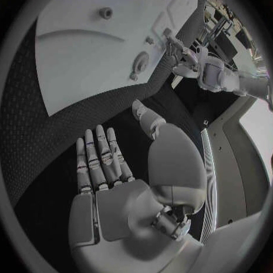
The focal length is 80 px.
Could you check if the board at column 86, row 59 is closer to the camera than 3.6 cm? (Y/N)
N

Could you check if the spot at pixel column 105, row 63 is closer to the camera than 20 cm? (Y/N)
Y

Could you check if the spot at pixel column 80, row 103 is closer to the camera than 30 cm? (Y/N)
Y

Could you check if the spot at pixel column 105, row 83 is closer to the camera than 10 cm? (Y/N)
N

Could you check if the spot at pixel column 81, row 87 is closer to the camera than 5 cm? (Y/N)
N

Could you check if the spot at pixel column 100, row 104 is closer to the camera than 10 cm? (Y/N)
N

